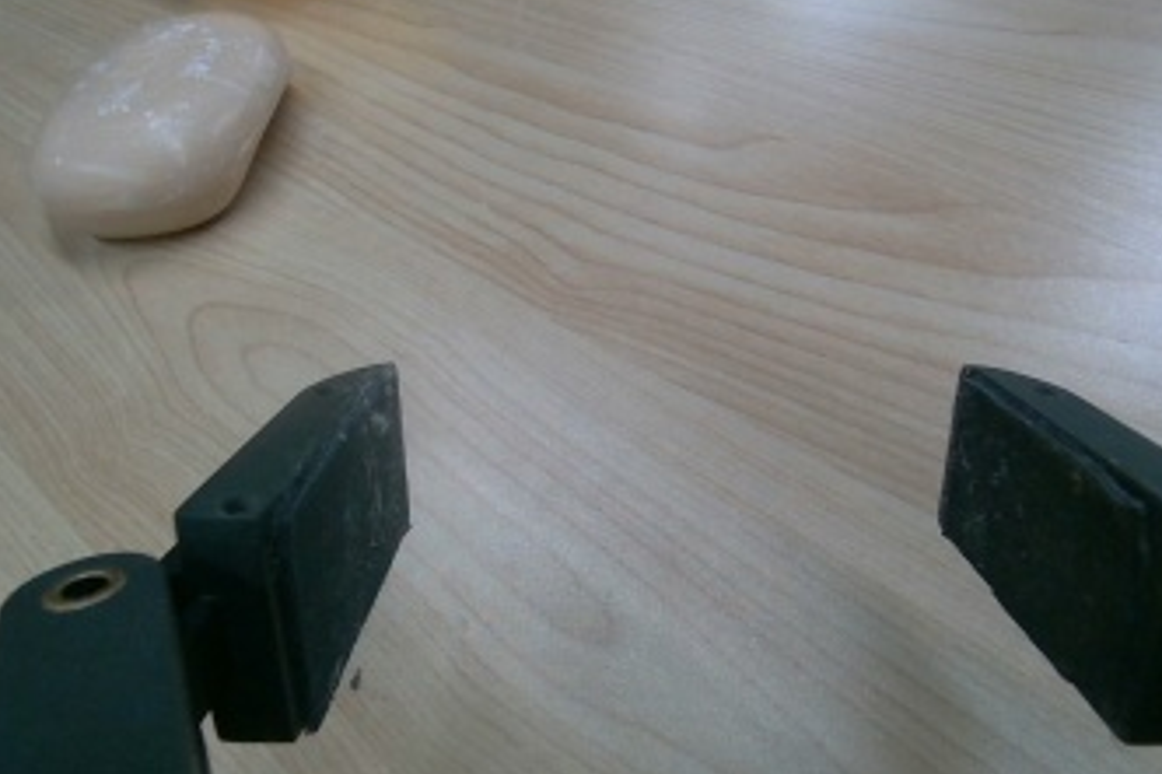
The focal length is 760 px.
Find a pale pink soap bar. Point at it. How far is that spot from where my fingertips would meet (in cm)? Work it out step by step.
Where the fingertips would meet: at (674, 415), depth ≈ 11.2 cm
Pale pink soap bar: at (148, 138), depth ≈ 18.3 cm
Ahead = object depth − fingertip depth = 18.3 − 11.2 = 7.1 cm
Right of the fingertips ≈ -12.2 cm
Down from the fingertips ≈ -6.3 cm
Straight-line distance = √(ahead² + right² + down²) = √(7.1² + (-12.2)² + (-6.3)²) = 15.5 cm
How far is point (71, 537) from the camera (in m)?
0.14
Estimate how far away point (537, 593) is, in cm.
12.4
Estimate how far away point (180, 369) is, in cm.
16.5
